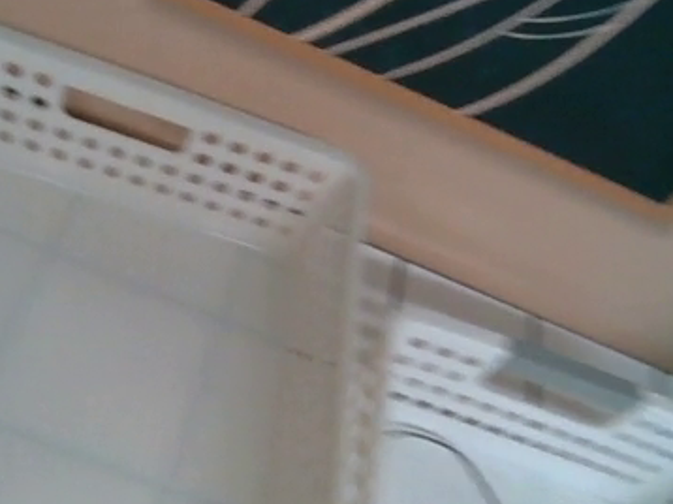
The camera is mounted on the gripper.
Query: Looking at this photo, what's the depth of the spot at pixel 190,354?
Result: 0.380 meters
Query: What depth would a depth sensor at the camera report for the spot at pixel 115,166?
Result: 0.398 meters
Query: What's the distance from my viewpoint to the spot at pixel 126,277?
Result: 0.390 meters
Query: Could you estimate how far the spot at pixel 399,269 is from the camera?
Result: 0.488 meters
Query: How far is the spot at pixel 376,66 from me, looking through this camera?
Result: 0.397 meters
